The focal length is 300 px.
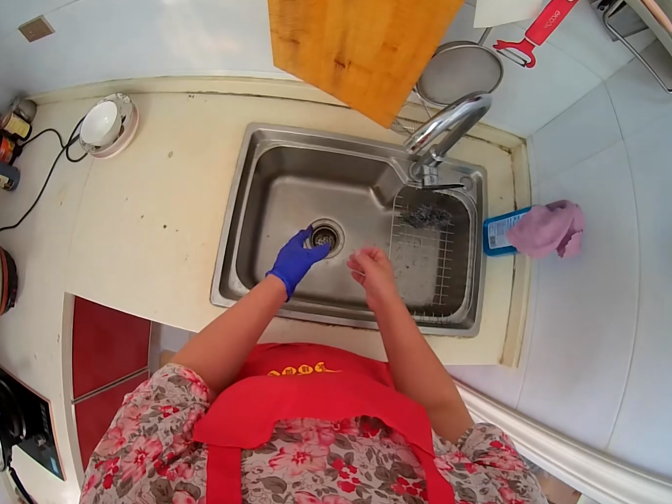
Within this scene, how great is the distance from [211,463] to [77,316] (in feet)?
5.94

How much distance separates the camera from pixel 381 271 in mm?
518

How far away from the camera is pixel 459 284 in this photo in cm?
70.7

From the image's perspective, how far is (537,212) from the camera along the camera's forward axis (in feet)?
1.70

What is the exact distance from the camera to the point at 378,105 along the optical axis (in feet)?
1.36

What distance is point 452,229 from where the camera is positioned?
0.76 m

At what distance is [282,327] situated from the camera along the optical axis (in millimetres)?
607

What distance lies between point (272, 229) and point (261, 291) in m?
0.42

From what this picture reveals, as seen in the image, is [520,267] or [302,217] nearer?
[520,267]

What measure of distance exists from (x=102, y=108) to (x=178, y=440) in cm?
79.5

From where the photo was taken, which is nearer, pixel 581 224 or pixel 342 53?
pixel 342 53

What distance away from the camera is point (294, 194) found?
2.765 feet

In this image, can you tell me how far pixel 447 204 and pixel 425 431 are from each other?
24.91 inches

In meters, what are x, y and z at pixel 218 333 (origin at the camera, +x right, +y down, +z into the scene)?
(-0.159, 0.111, 0.381)

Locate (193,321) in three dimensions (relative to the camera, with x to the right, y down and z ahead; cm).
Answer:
(-30.7, 15.3, 59.8)

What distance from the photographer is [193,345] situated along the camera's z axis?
0.37m

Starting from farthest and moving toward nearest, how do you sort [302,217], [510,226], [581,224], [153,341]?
[153,341]
[302,217]
[510,226]
[581,224]

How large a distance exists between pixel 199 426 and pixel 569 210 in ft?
2.14

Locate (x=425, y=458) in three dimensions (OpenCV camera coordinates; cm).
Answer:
(7.9, 17.9, 21.1)

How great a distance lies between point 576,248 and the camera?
45.1 centimetres

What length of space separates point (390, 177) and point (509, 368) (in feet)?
1.99

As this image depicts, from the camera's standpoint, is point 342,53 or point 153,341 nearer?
point 342,53

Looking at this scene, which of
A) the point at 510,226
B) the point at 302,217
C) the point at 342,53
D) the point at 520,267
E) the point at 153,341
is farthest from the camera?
the point at 153,341
